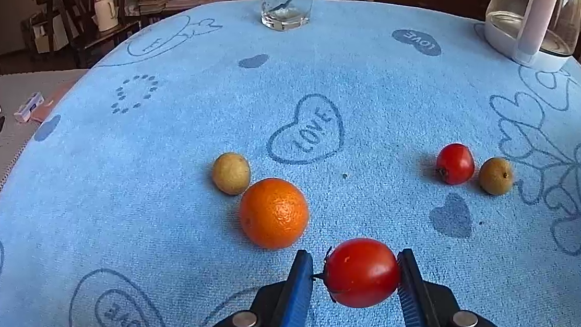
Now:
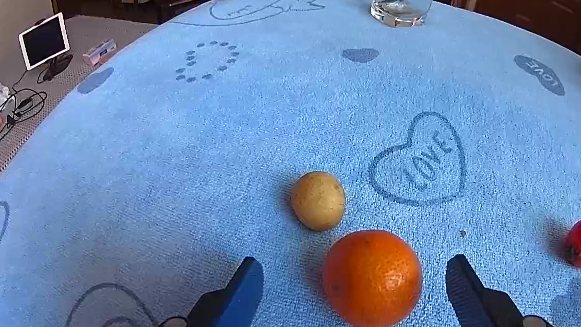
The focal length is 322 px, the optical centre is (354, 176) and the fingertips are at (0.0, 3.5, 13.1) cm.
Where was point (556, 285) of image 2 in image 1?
[433, 200]
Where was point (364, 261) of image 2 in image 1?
[258, 197]
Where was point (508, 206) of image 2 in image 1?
[382, 150]
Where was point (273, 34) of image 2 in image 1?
[183, 59]
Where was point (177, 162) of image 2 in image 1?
[128, 173]
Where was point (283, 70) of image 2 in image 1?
[194, 87]
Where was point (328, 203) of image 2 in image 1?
[236, 172]
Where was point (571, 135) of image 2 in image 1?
[443, 85]
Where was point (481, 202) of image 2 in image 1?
[358, 152]
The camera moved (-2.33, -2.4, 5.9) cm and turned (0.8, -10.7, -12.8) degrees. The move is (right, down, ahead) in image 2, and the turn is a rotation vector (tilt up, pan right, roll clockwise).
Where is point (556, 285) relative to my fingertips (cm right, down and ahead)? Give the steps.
Same point in image 1: (433, 200)
Lens distortion: too large to triangulate
Depth by eye ≈ 14.3 cm
Right of the camera ≈ 11.0 cm
Down from the camera ≈ 6.0 cm
Offset = (right, down, depth) - fingertips = (11.0, 6.0, 14.3) - (0.0, 3.5, 13.1) = (11.0, 2.5, 1.2) cm
Is that point where the fingertips would close? no
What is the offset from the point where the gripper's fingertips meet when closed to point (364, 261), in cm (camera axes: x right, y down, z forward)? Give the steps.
Same point in image 1: (258, 197)
Lens distortion: small
Corrected for the turn = (258, 197) rotated by (-0.8, 10.7, 12.8) degrees = (318, 186)
Disparity in y = 186 - 261 = -75 px
Pixels from centre = 186 - 176 = 10 px
Depth = (focal length × move down - pixels from centre × move ahead) / disparity = (322 × (-2.4) - 10 × 5.9) / (-75) = (-772.8 - 59) / (-75) = -831.8 / (-75) = 11.1 cm
Right of the camera = (x - centre x) × depth / focal length = (364 - 354) × 11.1 / 322 = 0.3 cm
Down from the camera = (y - centre y) × depth / focal length = (261 - 176) × 11.1 / 322 = 2.9 cm
Offset = (right, down, depth) - fingertips = (0.3, 2.9, 11.1) - (0.0, 3.5, 13.1) = (0.3, -0.6, -2.0) cm
Is that point where the fingertips would close? yes
